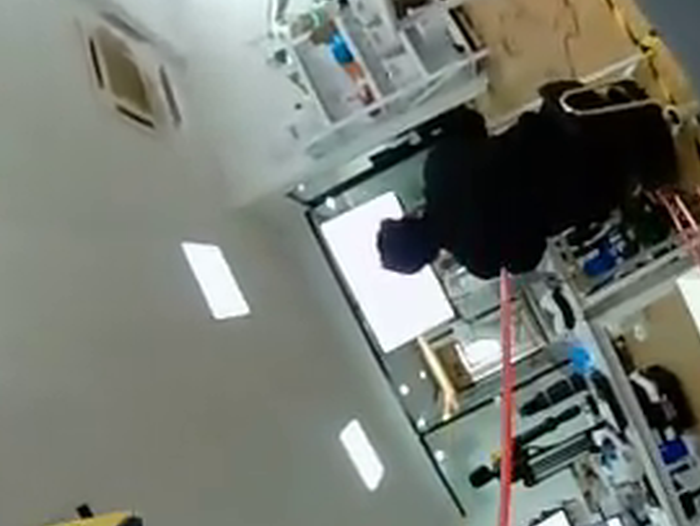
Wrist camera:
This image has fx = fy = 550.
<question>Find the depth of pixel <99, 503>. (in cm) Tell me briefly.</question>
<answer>The estimated depth of pixel <99, 503> from the camera is 185.0 centimetres.</answer>
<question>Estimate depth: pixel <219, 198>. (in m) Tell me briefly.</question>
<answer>Looking through the camera, pixel <219, 198> is about 4.767 metres away.</answer>
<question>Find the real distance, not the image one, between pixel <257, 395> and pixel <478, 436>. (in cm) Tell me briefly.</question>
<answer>The segment joining pixel <257, 395> and pixel <478, 436> has a length of 337.5 centimetres.</answer>
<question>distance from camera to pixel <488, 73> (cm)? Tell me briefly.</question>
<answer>Along the camera's viewing axis, pixel <488, 73> is 453.6 centimetres out.</answer>
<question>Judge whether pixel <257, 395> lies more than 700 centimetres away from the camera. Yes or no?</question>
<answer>No</answer>
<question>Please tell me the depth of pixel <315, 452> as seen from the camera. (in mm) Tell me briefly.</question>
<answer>The depth of pixel <315, 452> is 4025 millimetres.</answer>
